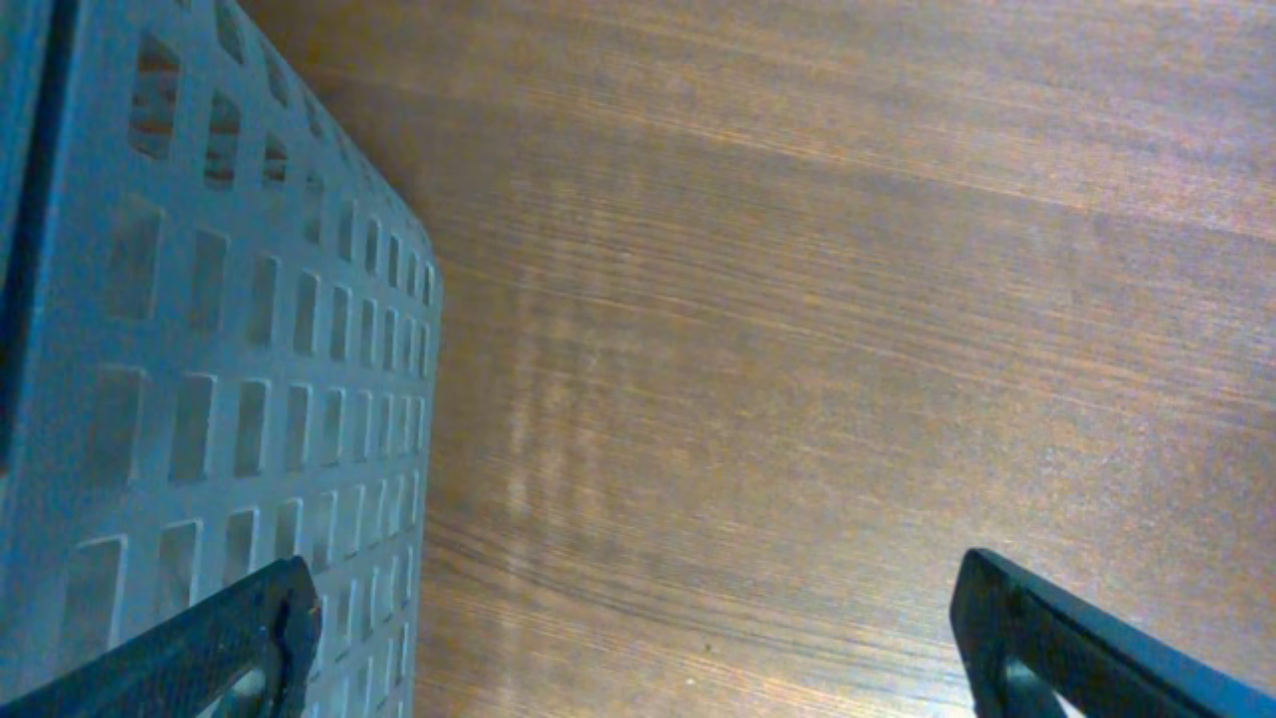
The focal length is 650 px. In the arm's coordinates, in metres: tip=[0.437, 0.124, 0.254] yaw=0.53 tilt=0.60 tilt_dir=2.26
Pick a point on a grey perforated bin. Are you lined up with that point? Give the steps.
Grey perforated bin: pixel (224, 310)
Going straight down, the gripper lands at: (691, 486)
Error right in the picture ~ -0.114 m
Error up in the picture ~ 0.055 m
Picture right, in the arm's axes = (cos(yaw), sin(yaw)) = (cos(0.53), sin(0.53)) = (0.863, 0.506)
Picture up, in the arm's axes = (-sin(yaw), cos(yaw)) = (-0.506, 0.863)
Move = error right * picture right + error up * picture up = -0.114 * (0.863, 0.506) + 0.055 * (-0.506, 0.863) = (-0.126, -0.010) m
Target = tip + move = (0.437, 0.124) + (-0.126, -0.010) = (0.311, 0.114) m
Distance to move = sqrt((-0.126)**2 + (-0.010)**2) = 0.126 m
Lined up (within 0.02 m)? 0.126 >= 0.02, so no
